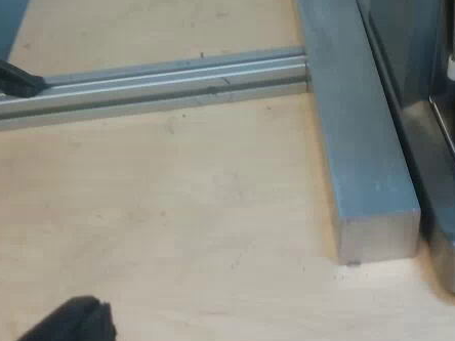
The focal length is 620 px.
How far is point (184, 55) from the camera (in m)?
0.596
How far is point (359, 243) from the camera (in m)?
0.401
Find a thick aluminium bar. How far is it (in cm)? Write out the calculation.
Location: (269, 73)
Edge pixels: (121, 69), (127, 114)
Span in pixels = sqrt((127 - 121)^2 + (114 - 69)^2) = 45 px
Real span: about 4.0 cm
Depth = focal length * real span / span in pixels = 620 * 4.0 / 45 = 55.1 cm
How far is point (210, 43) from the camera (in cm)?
60.8
